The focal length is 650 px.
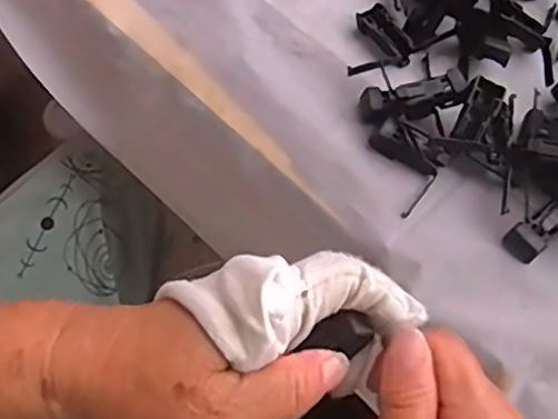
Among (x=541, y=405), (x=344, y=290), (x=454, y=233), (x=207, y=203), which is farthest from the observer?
(x=207, y=203)

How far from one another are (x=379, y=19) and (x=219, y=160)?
0.481 feet

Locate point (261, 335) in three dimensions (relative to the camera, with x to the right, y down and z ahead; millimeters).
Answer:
(-6, 44, 238)

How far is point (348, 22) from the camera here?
1.462 ft

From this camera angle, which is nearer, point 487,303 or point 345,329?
point 345,329

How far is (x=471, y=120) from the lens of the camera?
1.258 feet

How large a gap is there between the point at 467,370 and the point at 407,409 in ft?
0.09

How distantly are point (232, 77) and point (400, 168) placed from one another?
0.408ft

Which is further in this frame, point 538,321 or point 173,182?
point 173,182

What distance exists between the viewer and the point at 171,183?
42.7cm

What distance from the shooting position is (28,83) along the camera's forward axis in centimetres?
94.0

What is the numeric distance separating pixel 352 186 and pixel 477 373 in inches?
6.35

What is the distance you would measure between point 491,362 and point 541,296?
0.162 ft

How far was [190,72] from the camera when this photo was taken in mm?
433

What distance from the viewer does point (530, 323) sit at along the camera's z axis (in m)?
0.35

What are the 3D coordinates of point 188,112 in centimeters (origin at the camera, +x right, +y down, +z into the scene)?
(-5.8, -6.3, 42.6)

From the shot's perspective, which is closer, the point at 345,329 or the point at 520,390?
the point at 345,329

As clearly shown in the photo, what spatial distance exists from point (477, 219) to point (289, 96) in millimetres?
141

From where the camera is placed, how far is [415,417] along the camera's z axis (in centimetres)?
25.0

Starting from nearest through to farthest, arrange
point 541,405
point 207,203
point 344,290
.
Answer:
point 344,290 → point 541,405 → point 207,203

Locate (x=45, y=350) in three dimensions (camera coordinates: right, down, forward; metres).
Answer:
(-0.087, 0.052, 0.257)

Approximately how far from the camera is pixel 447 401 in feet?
0.83

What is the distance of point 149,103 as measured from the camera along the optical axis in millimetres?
438
